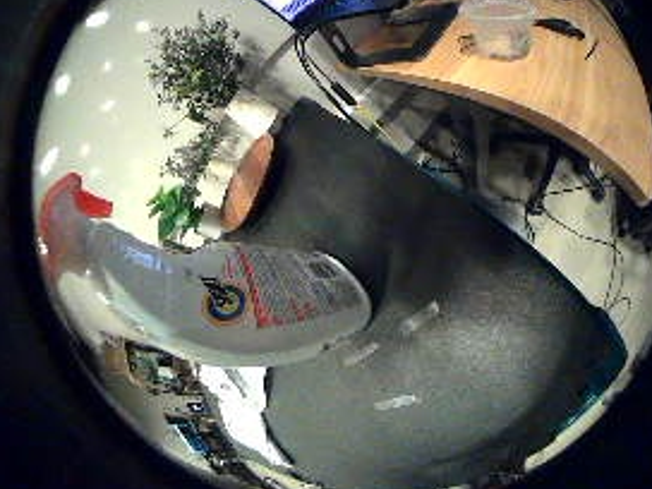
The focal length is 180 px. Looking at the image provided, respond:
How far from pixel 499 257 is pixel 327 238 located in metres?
0.188

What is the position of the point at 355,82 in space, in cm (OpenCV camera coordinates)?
(8.7, -57.8, 47.3)

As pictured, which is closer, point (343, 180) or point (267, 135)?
point (343, 180)

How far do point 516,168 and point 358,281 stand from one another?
972mm

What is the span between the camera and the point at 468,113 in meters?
0.236

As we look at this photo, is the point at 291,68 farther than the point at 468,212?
Yes

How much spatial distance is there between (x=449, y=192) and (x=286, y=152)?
14.30 inches

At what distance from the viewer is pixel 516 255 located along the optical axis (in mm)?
94

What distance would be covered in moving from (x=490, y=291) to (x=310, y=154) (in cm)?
32.8

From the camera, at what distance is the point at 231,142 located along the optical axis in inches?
20.52

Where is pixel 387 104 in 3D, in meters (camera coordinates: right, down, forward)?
(0.238, -0.566, 0.557)

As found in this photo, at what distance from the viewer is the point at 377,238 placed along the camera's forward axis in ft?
0.609

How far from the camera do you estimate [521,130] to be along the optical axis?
436 millimetres

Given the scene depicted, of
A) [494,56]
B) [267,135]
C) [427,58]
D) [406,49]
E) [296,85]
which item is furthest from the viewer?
[296,85]

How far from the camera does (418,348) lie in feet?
0.465

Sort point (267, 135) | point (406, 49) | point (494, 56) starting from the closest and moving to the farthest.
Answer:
point (494, 56) < point (406, 49) < point (267, 135)

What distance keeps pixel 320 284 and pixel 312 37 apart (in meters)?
0.675

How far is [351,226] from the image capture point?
21.2 cm

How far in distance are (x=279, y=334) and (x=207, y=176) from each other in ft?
1.852

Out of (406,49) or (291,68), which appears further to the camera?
(291,68)

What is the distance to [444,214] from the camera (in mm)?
140

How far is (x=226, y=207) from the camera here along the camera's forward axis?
46.6cm

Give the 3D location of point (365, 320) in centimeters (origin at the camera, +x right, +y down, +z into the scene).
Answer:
(3.4, 7.2, 16.7)
